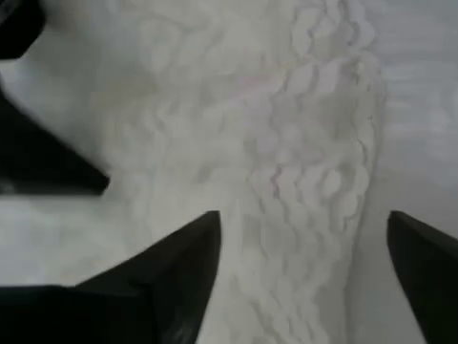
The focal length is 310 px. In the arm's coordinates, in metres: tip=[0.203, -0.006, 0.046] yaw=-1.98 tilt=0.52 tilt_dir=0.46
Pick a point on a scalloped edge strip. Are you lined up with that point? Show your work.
Scalloped edge strip: pixel (322, 162)
Where the gripper would land: (335, 207)
Error right in the image ≈ -0.006 m
Error up in the image ≈ 0.022 m
Image right, in the arm's axes = (cos(yaw), sin(yaw)) = (cos(-1.98), sin(-1.98)) = (-0.398, -0.917)
Image up, in the arm's axes = (-sin(yaw), cos(yaw)) = (0.917, -0.398)
Move = error right × image right + error up × image up = -0.006 × (-0.398, -0.917) + 0.022 × (0.917, -0.398) = (0.023, -0.003) m
Target = tip + move = (0.203, -0.006) + (0.023, -0.003) = (0.226, -0.009) m
Distance to move = √(0.023² + (-0.003)²) = 0.023 m
Lined up (within 0.02 m)? 0.023 ≥ 0.02, so no
